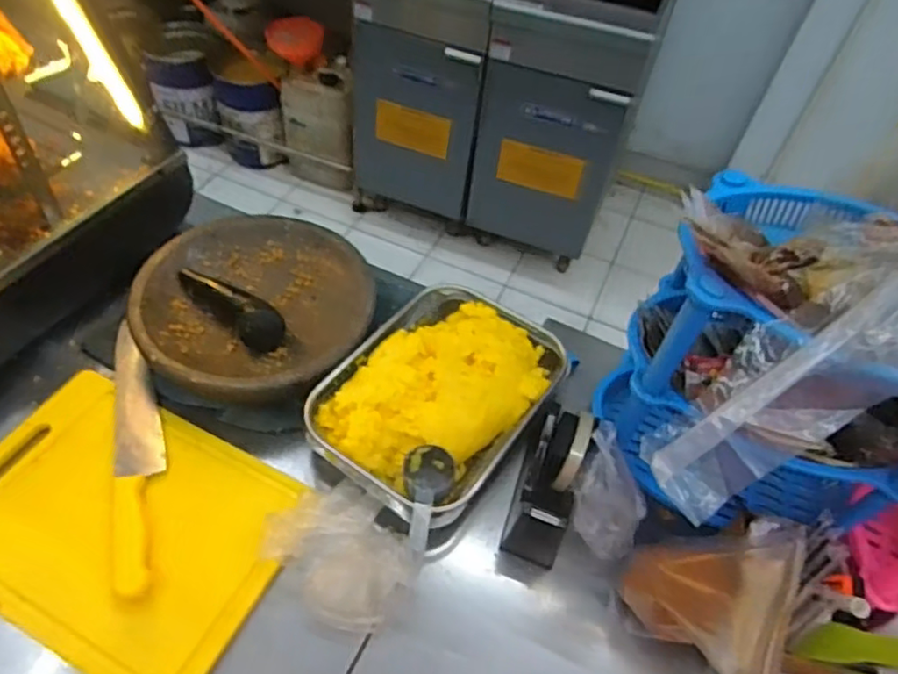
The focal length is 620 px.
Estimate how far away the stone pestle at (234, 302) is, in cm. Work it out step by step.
Edges: (185, 267), (274, 350)
Real size across the view ≈ 15.1 cm
Size in pixels = √((274 − 185)² + (350 − 267)²) = 122 px
Distance from the camera = focal length × real size / size in pixels = 620 × 15.1 / 122 = 76.7 cm
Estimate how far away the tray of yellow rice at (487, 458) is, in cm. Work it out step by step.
Edges: (499, 305), (361, 486)
Real size across the view ≈ 27.1 cm
Size in pixels = √((499 − 361)² + (486 − 305)²) = 228 px
Distance from the camera = focal length × real size / size in pixels = 620 × 27.1 / 228 = 73.7 cm
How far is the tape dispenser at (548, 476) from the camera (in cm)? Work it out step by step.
Edges: (570, 411), (523, 559)
Real size across the view ≈ 16.4 cm
Size in pixels = √((570 − 523)² + (559 − 411)²) = 155 px
Distance from the camera = focal length × real size / size in pixels = 620 × 16.4 / 155 = 65.6 cm
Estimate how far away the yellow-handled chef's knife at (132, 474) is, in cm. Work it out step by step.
Edges: (126, 321), (123, 597)
Real size across the view ≈ 30.7 cm
Size in pixels = √((126 − 123)² + (597 − 321)²) = 276 px
Distance from the camera = focal length × real size / size in pixels = 620 × 30.7 / 276 = 69.0 cm
